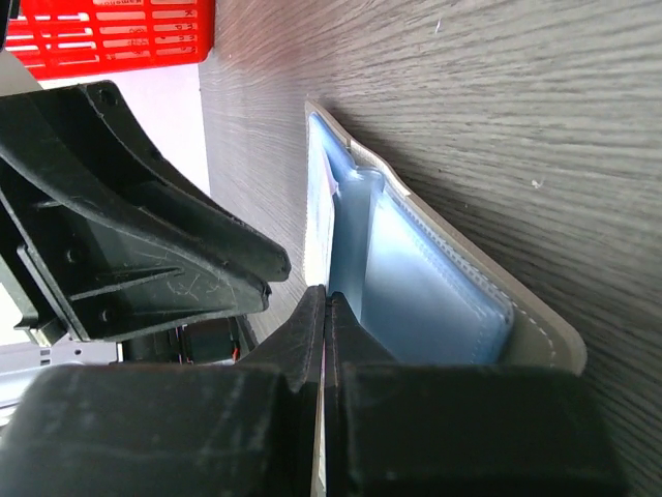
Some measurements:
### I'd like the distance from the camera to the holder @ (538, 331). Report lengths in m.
Estimated at 0.079 m.

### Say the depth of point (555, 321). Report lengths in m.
Somewhere near 0.079 m.

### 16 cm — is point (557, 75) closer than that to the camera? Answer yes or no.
yes

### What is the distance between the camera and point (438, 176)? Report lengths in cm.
I'd say 11.4 cm.

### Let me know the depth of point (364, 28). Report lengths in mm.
Around 142 mm.

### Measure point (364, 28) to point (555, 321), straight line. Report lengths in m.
Approximately 0.116 m.

